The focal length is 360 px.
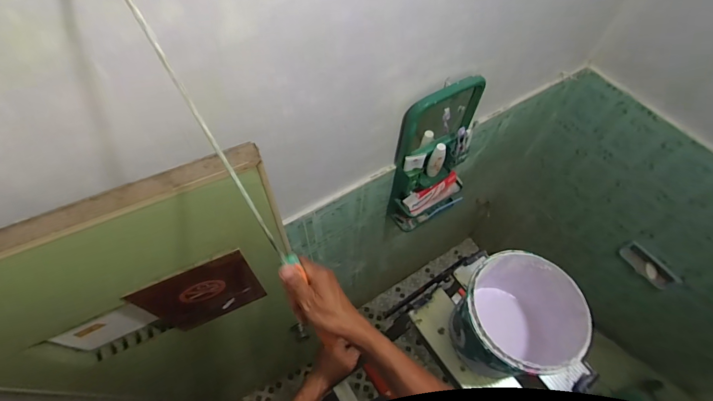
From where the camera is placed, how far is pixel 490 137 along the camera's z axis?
138.4 cm

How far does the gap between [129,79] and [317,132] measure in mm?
384

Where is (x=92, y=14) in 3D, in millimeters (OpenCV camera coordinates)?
(-296, -209, 404)

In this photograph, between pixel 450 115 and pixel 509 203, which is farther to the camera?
pixel 509 203

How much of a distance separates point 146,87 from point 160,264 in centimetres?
29.1

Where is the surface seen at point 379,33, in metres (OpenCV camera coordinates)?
(0.044, -0.316, 0.681)

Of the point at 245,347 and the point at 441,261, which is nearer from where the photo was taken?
the point at 245,347

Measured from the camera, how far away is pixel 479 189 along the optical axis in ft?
6.88

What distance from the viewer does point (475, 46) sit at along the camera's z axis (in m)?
0.90

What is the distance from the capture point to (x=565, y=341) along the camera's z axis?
55.9 cm

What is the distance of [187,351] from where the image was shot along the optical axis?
6.730ft

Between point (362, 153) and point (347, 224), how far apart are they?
364mm

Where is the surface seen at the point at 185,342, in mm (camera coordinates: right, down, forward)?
(-971, 807, 2040)

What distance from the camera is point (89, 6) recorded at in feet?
1.30

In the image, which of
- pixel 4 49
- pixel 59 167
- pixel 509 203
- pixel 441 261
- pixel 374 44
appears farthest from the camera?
pixel 441 261

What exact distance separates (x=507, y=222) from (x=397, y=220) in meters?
1.08

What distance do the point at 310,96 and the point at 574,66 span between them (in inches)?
46.73

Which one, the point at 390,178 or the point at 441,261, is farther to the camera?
the point at 441,261

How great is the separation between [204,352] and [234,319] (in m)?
0.24

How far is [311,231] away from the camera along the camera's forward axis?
111.8 centimetres

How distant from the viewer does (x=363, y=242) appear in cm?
147.5

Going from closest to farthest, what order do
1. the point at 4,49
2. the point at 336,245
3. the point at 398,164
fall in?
the point at 4,49
the point at 398,164
the point at 336,245

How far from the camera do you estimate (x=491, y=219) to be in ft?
7.19
